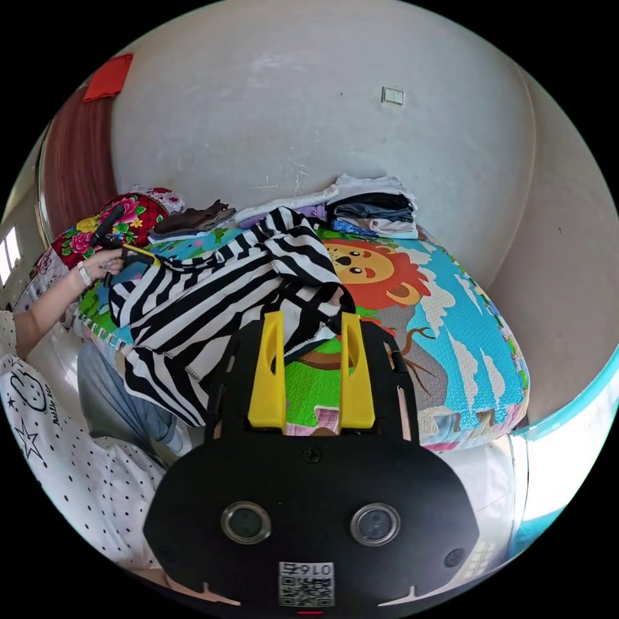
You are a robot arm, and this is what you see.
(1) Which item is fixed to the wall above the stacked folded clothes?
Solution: A light-coloured switch plate
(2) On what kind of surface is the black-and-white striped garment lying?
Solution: A colourful cartoon-patterned mat
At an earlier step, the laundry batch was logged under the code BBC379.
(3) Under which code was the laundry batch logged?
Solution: BBC379
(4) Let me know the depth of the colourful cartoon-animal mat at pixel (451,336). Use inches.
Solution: 12.5 in
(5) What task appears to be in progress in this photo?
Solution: A striped garment appears to be being spread out or folded using hand-held grippers.
